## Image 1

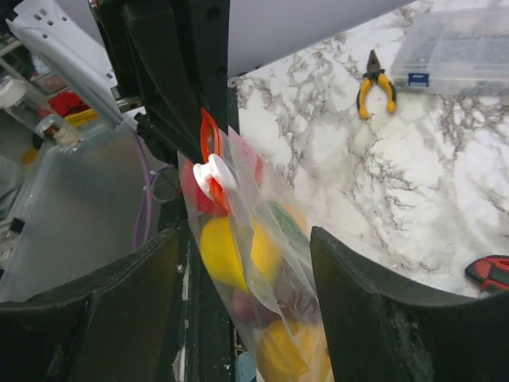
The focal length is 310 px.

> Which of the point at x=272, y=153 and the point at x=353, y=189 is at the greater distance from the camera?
The point at x=272, y=153.
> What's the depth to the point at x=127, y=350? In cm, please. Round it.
9cm.
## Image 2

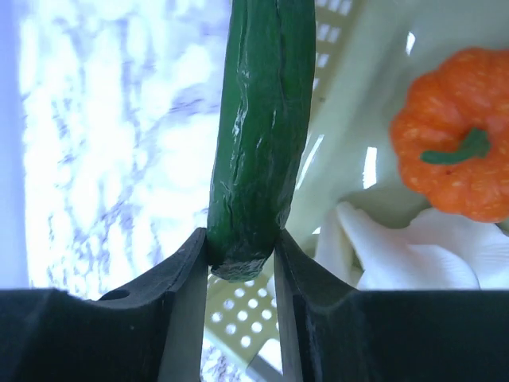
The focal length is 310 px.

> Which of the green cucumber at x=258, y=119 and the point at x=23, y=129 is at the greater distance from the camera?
The point at x=23, y=129.
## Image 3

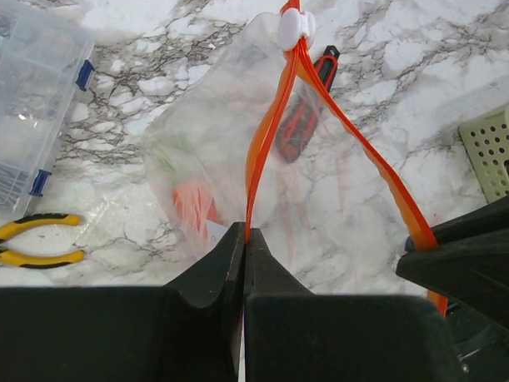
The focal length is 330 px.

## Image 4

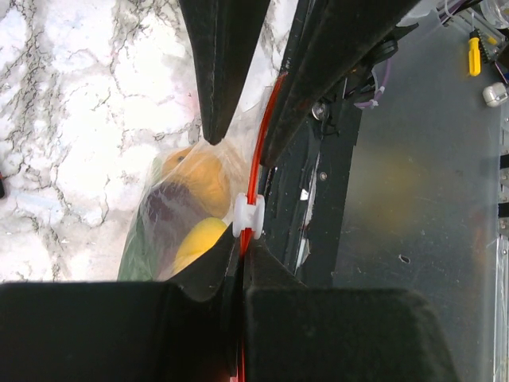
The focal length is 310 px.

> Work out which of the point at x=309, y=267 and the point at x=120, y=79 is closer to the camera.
The point at x=120, y=79.
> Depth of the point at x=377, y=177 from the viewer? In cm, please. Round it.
50cm.
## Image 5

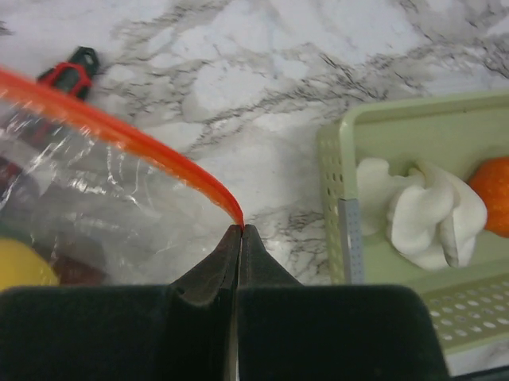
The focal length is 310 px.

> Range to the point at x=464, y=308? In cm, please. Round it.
32cm.
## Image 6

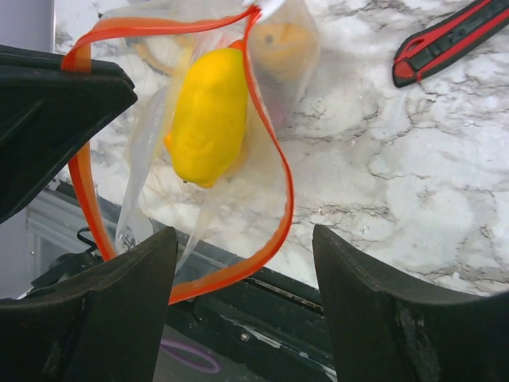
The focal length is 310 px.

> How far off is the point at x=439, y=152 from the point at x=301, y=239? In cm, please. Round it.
17cm.
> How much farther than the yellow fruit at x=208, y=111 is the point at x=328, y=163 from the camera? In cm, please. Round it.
9cm.
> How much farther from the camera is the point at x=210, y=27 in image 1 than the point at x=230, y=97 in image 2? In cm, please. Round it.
6cm.
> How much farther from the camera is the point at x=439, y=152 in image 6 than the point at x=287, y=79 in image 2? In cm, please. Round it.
20cm.
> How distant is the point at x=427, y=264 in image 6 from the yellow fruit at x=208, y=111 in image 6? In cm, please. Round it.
26cm.
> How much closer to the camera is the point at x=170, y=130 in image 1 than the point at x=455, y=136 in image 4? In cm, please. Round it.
39cm.
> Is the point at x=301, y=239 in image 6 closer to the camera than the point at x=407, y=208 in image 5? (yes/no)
No.
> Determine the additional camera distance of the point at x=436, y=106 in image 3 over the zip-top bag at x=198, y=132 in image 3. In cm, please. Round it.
7cm.
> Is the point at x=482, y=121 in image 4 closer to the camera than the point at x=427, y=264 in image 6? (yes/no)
No.
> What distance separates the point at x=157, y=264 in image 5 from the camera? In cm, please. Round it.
29cm.
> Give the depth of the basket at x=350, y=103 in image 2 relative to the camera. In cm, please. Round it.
21cm.
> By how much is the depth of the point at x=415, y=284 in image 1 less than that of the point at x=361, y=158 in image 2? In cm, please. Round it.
14cm.
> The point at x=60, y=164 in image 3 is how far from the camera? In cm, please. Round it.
35cm.
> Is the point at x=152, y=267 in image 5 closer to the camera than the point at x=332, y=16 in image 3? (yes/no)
Yes.
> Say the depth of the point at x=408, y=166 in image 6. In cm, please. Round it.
31cm.
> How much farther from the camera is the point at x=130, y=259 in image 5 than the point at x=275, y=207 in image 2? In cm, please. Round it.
17cm.
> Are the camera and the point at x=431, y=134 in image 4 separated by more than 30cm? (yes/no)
Yes.
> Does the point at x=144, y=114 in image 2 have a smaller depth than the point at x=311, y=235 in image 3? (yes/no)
Yes.
